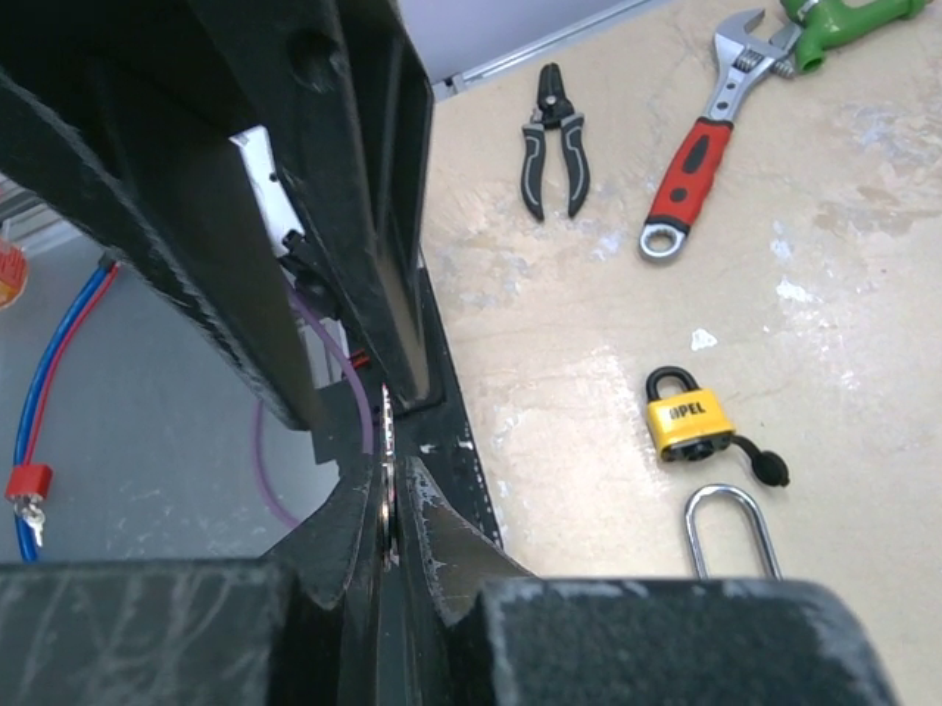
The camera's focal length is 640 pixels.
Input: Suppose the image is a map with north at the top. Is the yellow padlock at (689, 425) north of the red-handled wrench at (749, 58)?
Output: no
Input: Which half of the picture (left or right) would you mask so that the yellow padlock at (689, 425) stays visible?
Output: left
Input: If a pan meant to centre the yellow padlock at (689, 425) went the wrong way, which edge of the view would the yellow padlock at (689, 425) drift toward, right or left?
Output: right
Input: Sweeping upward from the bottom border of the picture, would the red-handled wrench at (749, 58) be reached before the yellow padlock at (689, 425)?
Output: no
